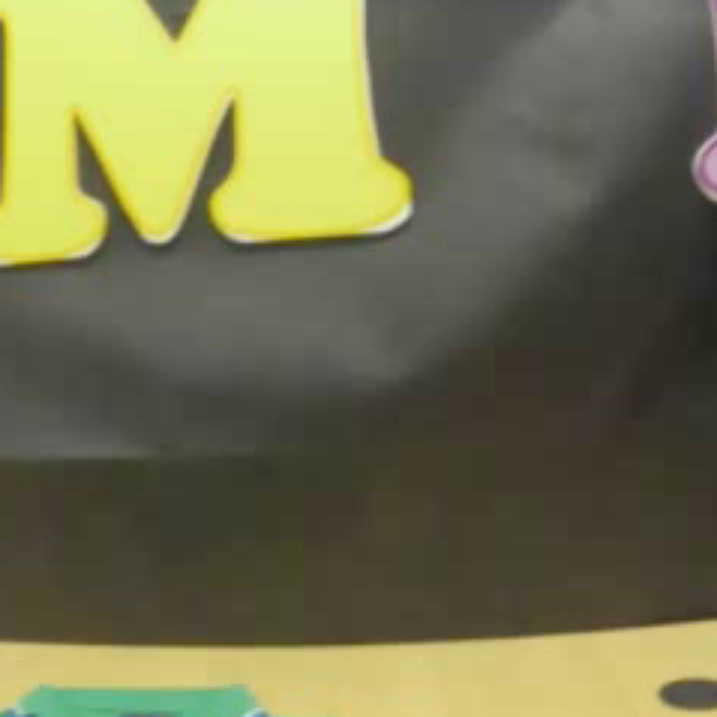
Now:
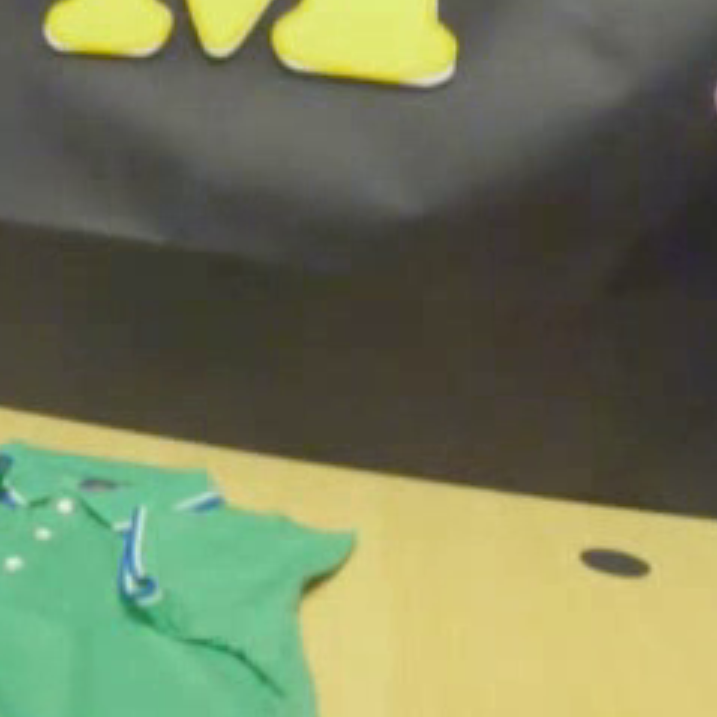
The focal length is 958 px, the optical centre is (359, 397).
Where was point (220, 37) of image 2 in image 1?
[158, 221]
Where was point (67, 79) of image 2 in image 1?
[12, 296]
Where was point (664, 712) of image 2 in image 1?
out of view
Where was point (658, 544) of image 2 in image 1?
out of view
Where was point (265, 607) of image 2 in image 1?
out of view
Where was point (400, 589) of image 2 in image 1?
out of view
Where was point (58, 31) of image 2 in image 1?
out of view
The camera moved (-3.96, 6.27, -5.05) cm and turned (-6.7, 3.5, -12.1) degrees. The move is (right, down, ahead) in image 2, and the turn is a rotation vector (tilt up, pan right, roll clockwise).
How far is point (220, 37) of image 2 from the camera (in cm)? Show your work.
In image 1: (158, 221)
Lens distortion: too large to triangulate
Estimated depth: about 74.5 cm
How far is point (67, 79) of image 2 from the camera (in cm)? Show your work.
In image 1: (12, 296)
Lens distortion: too large to triangulate
Estimated depth: about 75.4 cm
